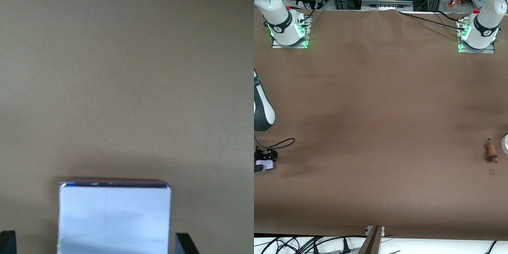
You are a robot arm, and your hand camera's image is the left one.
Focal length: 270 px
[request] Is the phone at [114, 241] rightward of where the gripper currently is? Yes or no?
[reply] yes
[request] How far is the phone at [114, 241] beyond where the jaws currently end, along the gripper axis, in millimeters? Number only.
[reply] 18
